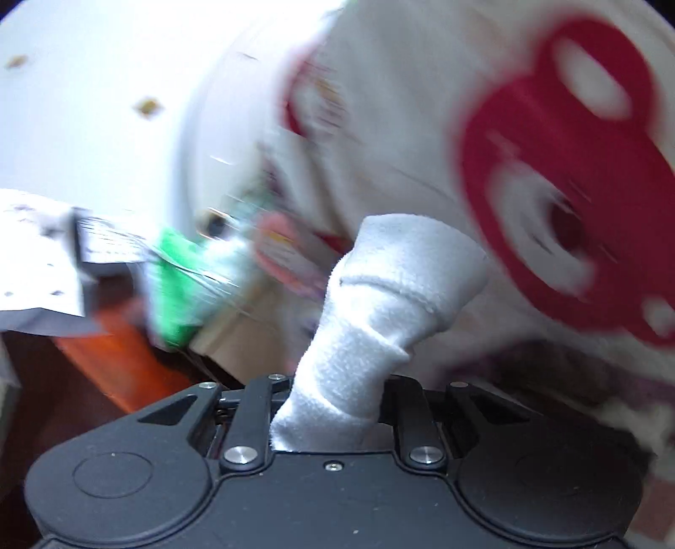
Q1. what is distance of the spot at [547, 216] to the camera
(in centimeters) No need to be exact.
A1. 19 centimeters

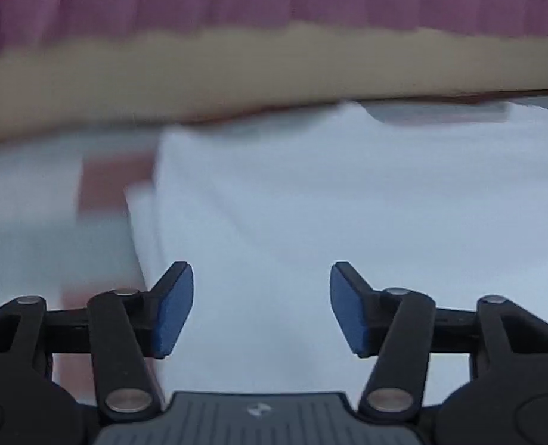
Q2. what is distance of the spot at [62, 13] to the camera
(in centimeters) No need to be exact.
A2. 28 centimeters

